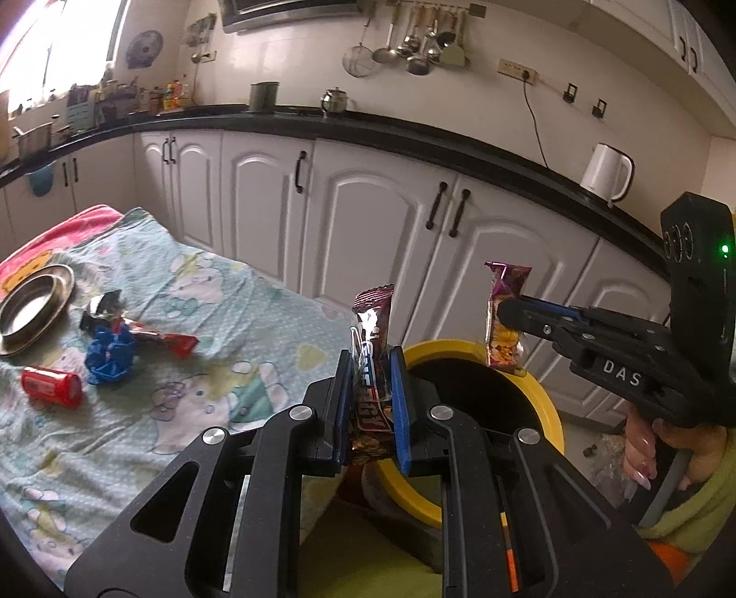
From the camera's point of view, is the surface at [266, 239] or the surface at [307, 393] farther away? -> the surface at [266, 239]
Report the depth value at the surface at [428, 281]. -> 769 mm
What distance is the surface at [589, 405] from the camera at? -> 737 mm
depth from camera for the surface at [562, 255] -> 577 mm
what is distance of the surface at [450, 185] to the camera -> 617 mm
the depth at the surface at [589, 430]? -> 788 mm
